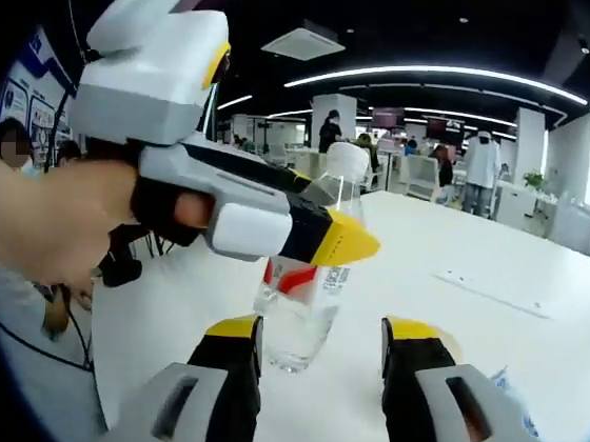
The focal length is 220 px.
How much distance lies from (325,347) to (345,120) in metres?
5.855

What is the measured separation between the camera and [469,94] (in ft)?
11.038

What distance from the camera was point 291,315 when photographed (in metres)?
0.137

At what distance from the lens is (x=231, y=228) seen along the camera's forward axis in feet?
0.262

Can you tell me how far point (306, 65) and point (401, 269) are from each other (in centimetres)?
487.0

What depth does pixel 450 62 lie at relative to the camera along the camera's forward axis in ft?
7.583

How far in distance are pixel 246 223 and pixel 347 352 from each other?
0.235m

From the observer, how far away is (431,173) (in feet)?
7.108

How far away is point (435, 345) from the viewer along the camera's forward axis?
66 mm

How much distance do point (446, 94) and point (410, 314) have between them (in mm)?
5929

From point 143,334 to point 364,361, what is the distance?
0.303 metres

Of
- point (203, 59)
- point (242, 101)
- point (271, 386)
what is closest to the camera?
point (203, 59)

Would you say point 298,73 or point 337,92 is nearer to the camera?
point 298,73

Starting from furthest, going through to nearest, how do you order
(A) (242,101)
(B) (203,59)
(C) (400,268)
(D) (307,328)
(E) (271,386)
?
1. (A) (242,101)
2. (C) (400,268)
3. (E) (271,386)
4. (D) (307,328)
5. (B) (203,59)

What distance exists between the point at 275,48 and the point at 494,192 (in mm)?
3659

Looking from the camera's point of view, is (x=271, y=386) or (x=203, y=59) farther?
(x=271, y=386)

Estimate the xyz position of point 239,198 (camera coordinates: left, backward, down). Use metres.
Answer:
(0.020, -0.078, -0.008)

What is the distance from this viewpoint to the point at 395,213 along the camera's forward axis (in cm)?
72.5

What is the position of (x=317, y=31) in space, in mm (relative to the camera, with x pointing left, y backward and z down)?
(-209, -2125, -2511)

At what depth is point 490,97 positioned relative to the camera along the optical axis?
306.0cm

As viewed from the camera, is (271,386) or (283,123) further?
(283,123)

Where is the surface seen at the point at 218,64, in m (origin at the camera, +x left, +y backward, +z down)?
(0.037, -0.080, -0.071)

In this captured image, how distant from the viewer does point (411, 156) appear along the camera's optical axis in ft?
7.978
